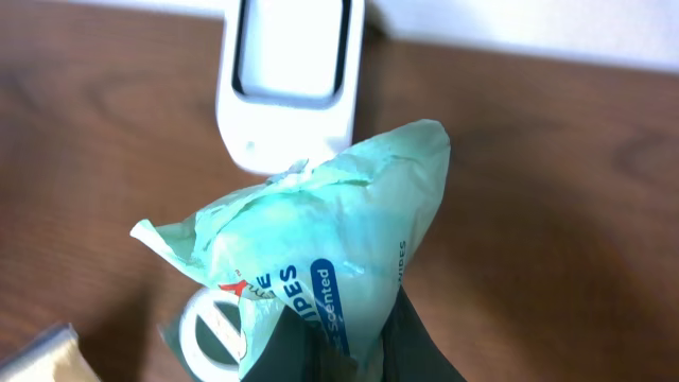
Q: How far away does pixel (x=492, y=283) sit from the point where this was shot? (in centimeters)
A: I'd estimate 23.7 cm.
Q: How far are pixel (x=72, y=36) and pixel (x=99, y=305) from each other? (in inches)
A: It's about 10.4 in.
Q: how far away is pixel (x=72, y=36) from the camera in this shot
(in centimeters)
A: 33.4 cm, roughly.
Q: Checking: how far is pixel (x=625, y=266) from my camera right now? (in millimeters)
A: I'd say 237 mm.
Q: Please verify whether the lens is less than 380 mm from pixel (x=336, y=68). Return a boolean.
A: true
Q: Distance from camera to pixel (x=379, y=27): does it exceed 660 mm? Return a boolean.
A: false
